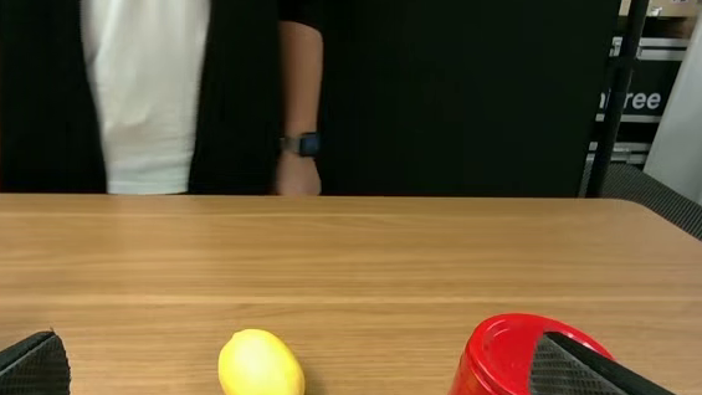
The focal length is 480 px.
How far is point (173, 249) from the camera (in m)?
0.516
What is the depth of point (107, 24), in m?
0.589
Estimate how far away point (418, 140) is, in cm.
83.8
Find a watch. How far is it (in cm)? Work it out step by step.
Location: (306, 144)
Opposite edges: (281, 144), (319, 144)
Apparent size = 319 − 281 = 38 px
True size ≈ 5.5 cm
Depth = focal length × true size / apparent size = 480 × 5.5 / 38 = 69.5 cm
